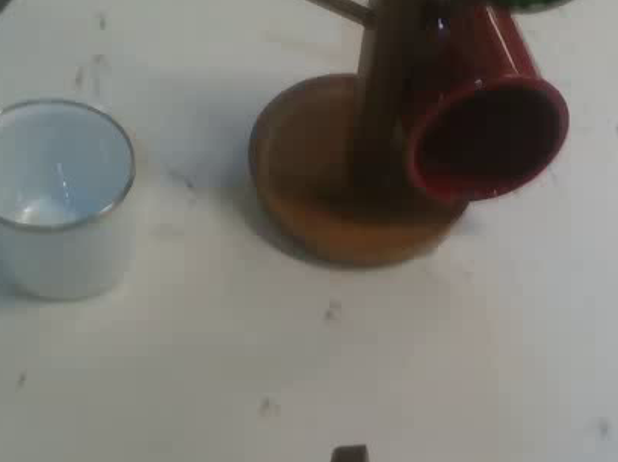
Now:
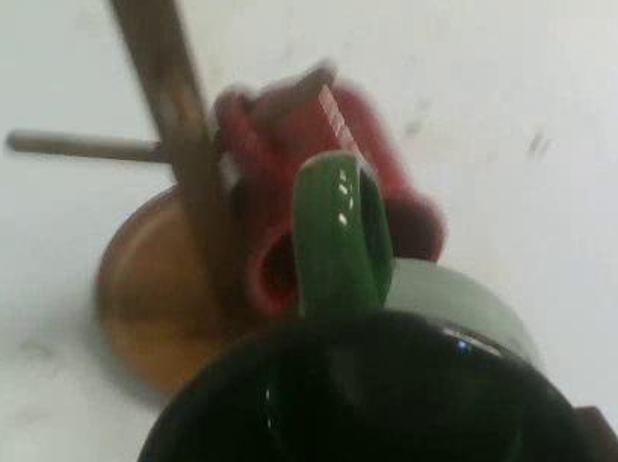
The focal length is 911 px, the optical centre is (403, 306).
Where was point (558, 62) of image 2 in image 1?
out of view
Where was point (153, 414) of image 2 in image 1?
[273, 254]
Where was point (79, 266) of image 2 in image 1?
[229, 124]
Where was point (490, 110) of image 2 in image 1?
[593, 89]
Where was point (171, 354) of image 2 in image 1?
[301, 206]
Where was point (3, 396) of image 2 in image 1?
[150, 208]
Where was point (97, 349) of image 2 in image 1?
[234, 192]
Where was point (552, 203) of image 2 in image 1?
out of view
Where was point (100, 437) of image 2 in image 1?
[226, 260]
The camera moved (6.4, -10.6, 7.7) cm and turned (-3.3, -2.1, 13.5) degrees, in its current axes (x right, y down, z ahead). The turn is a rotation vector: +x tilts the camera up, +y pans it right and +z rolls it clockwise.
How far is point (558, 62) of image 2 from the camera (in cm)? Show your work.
In image 1: out of view, so can't triangulate
Depth ≈ 61.5 cm
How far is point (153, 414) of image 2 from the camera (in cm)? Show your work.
In image 1: (273, 254)
Lens distortion: small
Corrected for the turn = (273, 254) rotated by (3.3, 2.1, -13.5) degrees = (291, 230)
Disparity in y = 230 - 414 = -184 px
Pixels from centre = 230 - 306 = -76 px
Depth = (focal length × move down - pixels from centre × move ahead) / disparity = (911 × (-10.6) - (-76) × 7.7) / (-184) = (-9656.6 - (-585.2)) / (-184) = -9071.4 / (-184) = 49.3 cm
